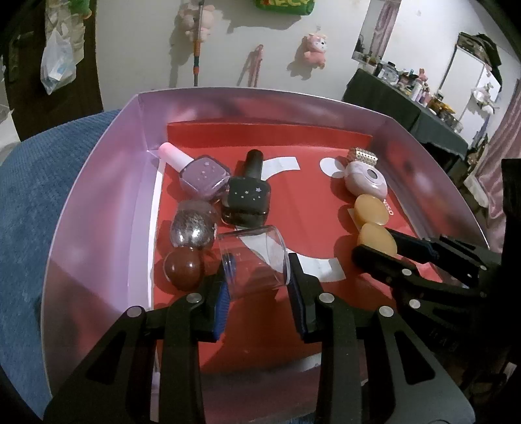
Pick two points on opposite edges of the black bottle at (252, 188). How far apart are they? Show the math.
Physical span ≈ 3.2 cm
Edges: (228, 187), (270, 190)
Span in pixels = √((270 − 228)² + (190 − 187)²) = 42 px
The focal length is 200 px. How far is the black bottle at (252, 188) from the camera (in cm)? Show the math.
Depth = focal length × physical span / span in pixels = 200 × 3.2 / 42 = 15.2 cm
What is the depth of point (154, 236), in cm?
13.4
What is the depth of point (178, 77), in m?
1.01
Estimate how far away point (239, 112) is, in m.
0.18
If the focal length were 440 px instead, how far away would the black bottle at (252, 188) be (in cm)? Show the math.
Depth = focal length × physical span / span in pixels = 440 × 3.2 / 42 = 33.5 cm
